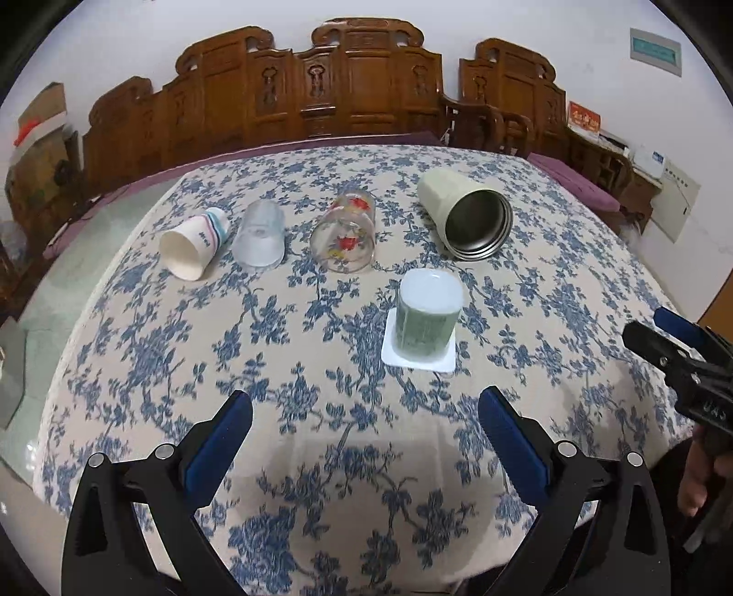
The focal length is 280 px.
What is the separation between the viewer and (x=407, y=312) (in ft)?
0.629

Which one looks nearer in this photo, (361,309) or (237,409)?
(237,409)

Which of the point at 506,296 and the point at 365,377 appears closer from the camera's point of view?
the point at 365,377

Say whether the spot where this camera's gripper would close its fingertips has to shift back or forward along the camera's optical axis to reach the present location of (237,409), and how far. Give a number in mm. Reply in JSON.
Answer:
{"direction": "back", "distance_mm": 33}

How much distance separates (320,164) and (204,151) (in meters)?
1.010

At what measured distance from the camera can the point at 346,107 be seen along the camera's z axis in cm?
105.5

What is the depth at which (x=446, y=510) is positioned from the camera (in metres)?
0.147

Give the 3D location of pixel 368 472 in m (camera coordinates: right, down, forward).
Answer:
(0.001, 0.109, 0.168)

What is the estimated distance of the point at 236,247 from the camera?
0.941 ft

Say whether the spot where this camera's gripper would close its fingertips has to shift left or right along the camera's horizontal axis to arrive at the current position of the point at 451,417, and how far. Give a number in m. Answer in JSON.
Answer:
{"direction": "right", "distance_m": 0.065}

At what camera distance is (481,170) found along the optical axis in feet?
1.800

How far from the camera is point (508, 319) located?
0.845 ft

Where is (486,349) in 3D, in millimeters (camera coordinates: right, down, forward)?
(108, 34, 235)

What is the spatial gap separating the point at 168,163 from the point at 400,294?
1.568 metres

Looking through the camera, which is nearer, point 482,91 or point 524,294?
point 524,294

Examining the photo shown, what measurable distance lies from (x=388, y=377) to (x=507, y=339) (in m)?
0.121

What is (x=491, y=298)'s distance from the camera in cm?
27.7

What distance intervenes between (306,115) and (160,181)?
0.744 m

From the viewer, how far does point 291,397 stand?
0.673 feet

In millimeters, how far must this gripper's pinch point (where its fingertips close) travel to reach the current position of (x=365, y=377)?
90

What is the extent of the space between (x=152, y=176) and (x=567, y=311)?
5.465 feet

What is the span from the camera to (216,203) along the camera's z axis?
434 millimetres

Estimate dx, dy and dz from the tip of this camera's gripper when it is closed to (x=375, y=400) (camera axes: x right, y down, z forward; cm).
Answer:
(0.8, 3.2, 7.5)

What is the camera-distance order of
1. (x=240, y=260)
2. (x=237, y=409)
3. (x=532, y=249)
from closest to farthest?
(x=237, y=409) → (x=240, y=260) → (x=532, y=249)

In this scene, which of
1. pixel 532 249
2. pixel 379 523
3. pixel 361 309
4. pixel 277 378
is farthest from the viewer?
pixel 532 249

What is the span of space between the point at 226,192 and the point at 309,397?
457 mm

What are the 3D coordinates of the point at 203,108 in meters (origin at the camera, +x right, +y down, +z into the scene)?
(-0.800, -0.997, 0.942)
